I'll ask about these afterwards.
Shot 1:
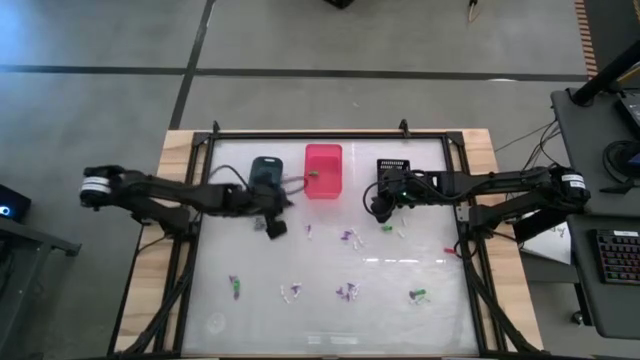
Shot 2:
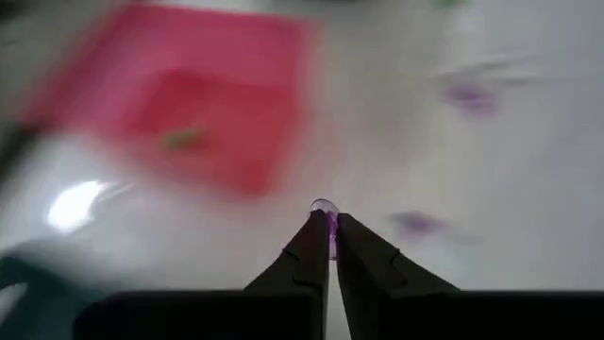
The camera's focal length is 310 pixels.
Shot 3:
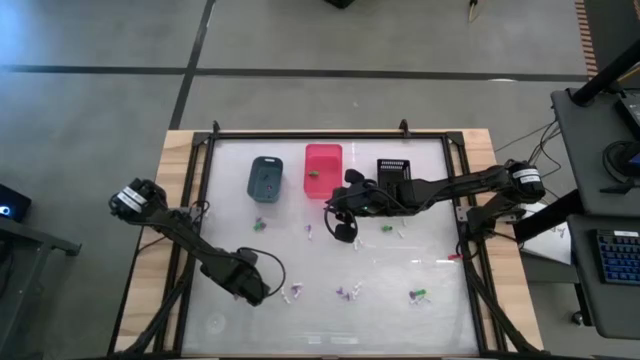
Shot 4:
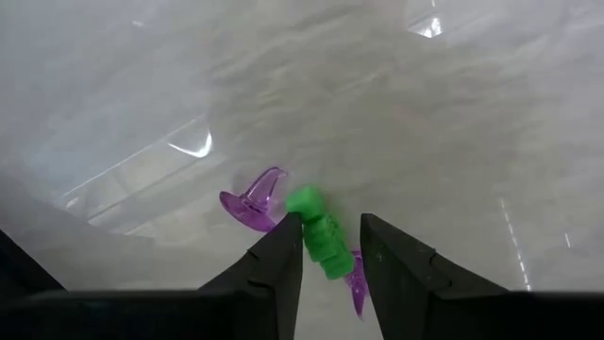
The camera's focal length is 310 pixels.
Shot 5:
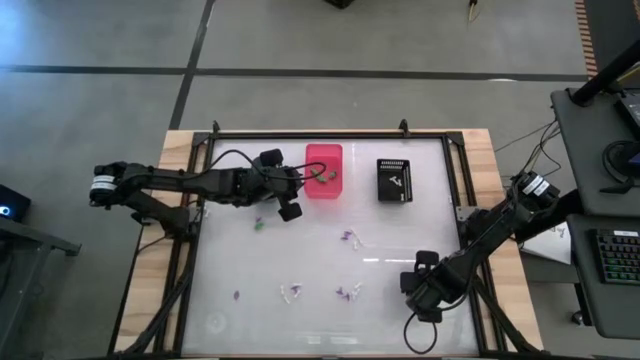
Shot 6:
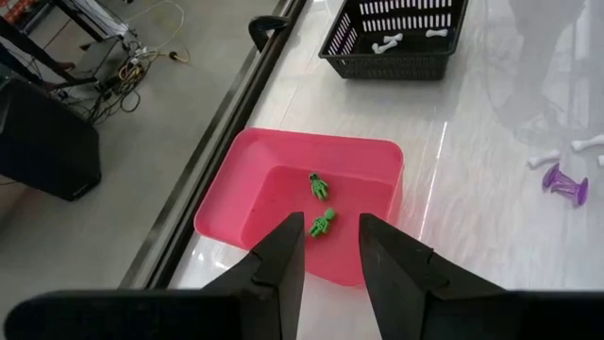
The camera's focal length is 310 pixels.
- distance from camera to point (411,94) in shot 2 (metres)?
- about 0.260 meters
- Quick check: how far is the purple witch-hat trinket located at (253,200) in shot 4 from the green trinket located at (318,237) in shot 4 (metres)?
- about 0.029 meters
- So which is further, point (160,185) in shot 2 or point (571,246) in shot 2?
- point (160,185) in shot 2
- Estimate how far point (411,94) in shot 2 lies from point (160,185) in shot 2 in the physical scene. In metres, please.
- about 0.225 meters
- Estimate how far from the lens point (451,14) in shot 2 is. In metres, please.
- about 0.297 meters
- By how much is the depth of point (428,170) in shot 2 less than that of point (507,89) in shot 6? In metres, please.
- 0.089 meters
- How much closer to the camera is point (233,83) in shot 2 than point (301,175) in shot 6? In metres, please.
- 0.070 meters
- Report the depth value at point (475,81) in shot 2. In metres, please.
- about 0.257 meters
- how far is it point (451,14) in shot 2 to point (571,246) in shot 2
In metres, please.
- about 0.230 meters
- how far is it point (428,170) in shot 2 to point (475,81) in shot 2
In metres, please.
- about 0.096 meters
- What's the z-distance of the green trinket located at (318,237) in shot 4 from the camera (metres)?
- about 0.106 meters
